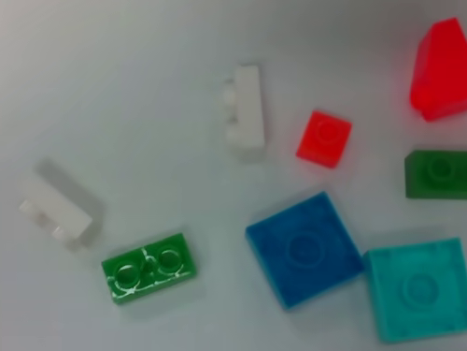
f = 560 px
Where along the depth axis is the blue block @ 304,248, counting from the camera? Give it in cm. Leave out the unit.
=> 20.1
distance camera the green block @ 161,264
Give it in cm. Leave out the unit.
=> 20.1
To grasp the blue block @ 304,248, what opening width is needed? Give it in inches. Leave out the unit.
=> 1.3
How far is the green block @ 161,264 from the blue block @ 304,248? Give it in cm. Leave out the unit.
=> 5.1
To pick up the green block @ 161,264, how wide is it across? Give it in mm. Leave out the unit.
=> 16
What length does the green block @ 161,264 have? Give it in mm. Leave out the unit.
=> 31
